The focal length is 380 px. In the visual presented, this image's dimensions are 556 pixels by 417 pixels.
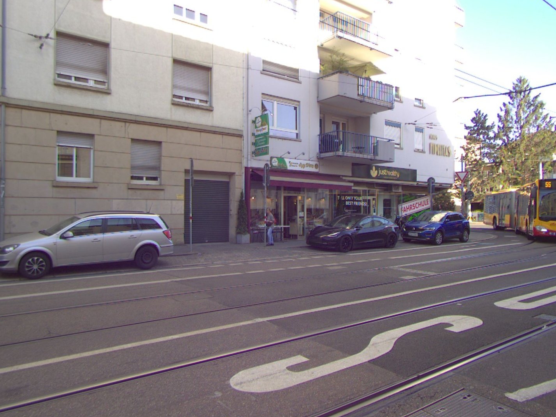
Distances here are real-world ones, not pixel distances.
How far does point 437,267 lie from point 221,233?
30.5 feet

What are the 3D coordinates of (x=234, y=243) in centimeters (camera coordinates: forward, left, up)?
(1543, 180, -135)

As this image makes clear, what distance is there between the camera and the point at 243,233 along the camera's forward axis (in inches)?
646

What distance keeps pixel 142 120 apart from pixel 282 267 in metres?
8.13

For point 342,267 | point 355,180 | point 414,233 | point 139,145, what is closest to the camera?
point 342,267

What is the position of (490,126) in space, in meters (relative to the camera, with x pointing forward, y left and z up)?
(60.74, -32.28, 12.13)

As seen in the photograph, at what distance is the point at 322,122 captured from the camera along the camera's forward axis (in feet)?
70.8

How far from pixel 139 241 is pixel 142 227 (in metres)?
0.38

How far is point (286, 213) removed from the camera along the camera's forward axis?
2365 cm

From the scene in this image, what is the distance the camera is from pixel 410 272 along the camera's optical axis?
9.02 meters

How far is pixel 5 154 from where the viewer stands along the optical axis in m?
11.4

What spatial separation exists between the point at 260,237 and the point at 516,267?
33.8ft

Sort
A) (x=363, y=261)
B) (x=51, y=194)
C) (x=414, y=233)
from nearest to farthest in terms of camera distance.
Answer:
(x=363, y=261) < (x=51, y=194) < (x=414, y=233)

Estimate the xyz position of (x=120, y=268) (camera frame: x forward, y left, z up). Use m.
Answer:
(10.02, 4.22, -1.54)

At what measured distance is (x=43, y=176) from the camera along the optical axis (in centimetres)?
1207

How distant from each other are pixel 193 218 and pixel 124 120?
464 centimetres

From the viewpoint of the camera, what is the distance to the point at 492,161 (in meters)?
61.8

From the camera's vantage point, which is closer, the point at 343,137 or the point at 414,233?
the point at 414,233

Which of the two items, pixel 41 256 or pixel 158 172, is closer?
pixel 41 256

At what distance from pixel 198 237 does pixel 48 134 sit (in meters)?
6.69

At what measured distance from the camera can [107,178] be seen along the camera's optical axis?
13296 millimetres

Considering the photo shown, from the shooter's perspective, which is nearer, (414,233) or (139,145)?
(139,145)

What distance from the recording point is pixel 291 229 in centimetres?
2024
